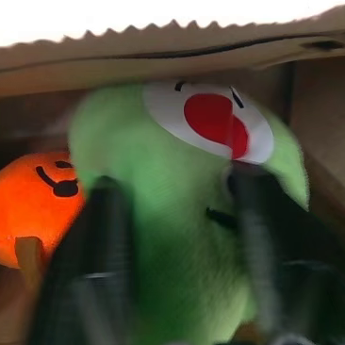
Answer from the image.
Is the green toy at pixel (175, 188) or is the orange toy at pixel (23, 208) the farther one from the camera?
The orange toy.

What is the distance between the camera and point (133, 172)?
97 mm.

How much extra distance from the camera does point (48, 159) have compared with point (331, 304)?
104 mm.

